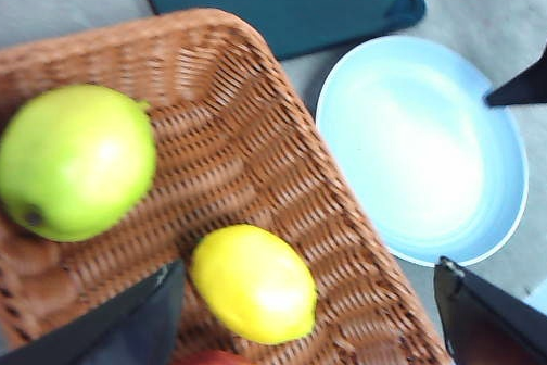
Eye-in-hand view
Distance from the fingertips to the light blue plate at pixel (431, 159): 33.3 cm.
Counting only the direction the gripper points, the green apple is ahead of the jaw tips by 10.6 cm.
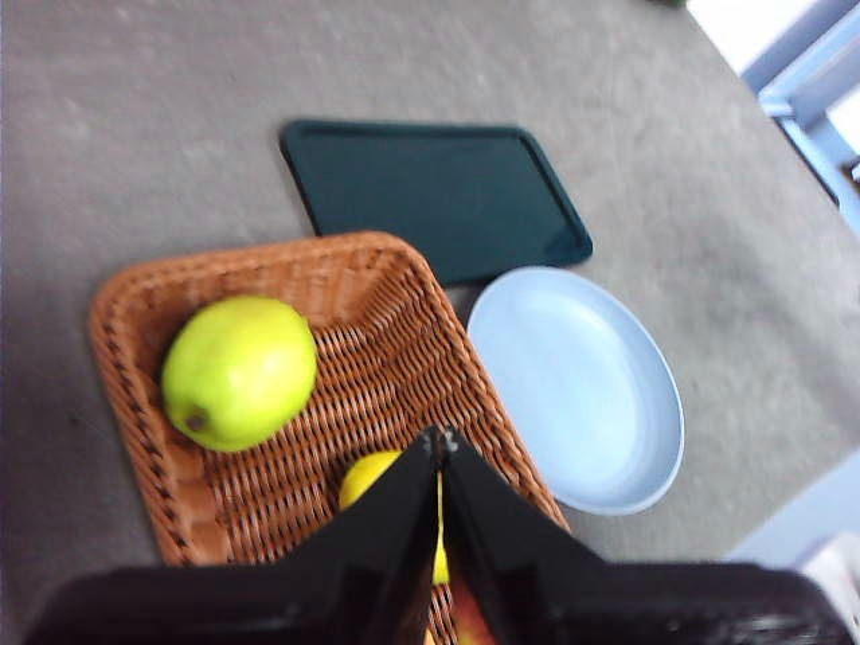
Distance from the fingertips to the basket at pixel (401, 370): 27.3 cm.
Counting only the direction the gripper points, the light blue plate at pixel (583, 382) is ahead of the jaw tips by 34.0 cm.
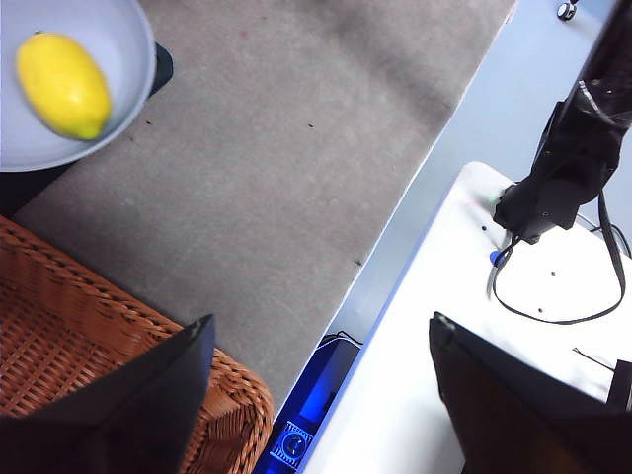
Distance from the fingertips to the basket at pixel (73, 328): 29.6 cm.
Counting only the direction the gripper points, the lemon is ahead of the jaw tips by 28.2 cm.
